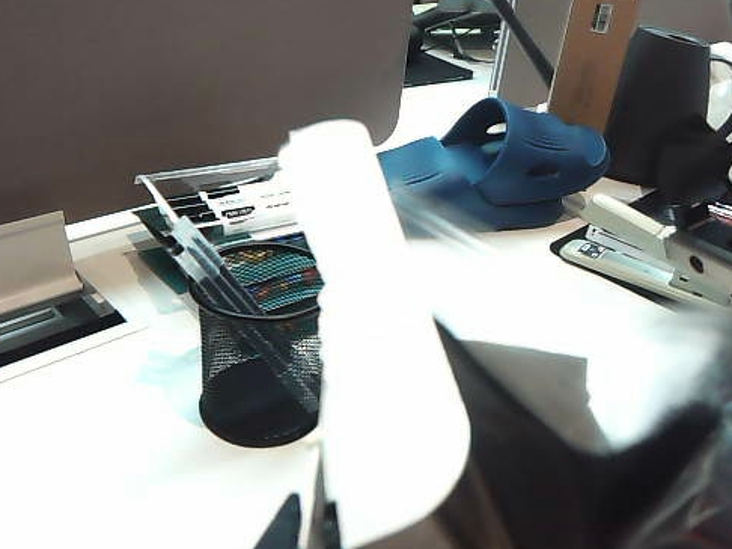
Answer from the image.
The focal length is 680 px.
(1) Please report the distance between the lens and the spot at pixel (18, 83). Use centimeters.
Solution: about 52.1 centimeters
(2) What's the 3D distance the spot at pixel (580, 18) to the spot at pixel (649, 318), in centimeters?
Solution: about 34.6 centimeters
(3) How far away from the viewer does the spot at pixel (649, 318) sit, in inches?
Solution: about 23.1 inches
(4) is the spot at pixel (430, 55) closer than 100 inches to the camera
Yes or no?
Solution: yes
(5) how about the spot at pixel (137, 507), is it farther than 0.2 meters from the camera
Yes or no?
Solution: yes
